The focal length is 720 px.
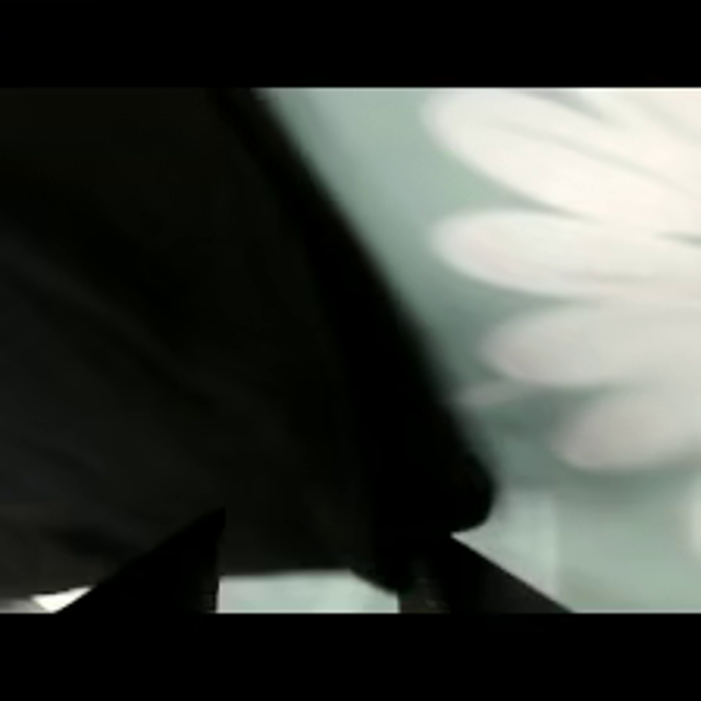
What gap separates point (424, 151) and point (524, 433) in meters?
0.06

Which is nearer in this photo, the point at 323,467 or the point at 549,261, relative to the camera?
the point at 549,261

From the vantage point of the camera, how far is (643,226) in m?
0.12

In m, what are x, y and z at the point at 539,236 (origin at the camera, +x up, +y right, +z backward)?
(0.026, 0.041, -0.124)

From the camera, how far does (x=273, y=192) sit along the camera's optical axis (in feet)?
0.46

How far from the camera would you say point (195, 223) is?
15.0 centimetres

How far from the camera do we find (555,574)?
0.18m

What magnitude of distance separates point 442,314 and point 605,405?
3.6cm

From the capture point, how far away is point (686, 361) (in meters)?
0.13

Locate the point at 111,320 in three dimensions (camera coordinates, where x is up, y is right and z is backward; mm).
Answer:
(17, -48, -177)

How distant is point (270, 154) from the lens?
0.449 ft

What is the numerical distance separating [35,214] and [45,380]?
0.175ft

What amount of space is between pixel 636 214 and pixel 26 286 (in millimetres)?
140

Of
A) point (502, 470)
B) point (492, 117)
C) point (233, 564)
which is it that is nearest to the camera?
point (492, 117)

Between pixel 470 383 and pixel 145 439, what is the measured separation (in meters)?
0.10

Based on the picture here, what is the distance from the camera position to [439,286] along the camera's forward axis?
0.14 m

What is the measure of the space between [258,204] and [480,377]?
5.8 cm

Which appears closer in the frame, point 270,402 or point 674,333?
point 674,333

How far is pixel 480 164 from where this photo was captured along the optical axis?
0.396 feet

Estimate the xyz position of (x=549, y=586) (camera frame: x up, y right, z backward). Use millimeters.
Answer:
(-50, 61, -180)

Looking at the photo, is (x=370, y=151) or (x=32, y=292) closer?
(x=370, y=151)

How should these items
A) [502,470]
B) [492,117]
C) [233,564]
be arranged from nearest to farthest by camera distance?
[492,117], [502,470], [233,564]

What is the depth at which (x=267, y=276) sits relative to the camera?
0.498 feet
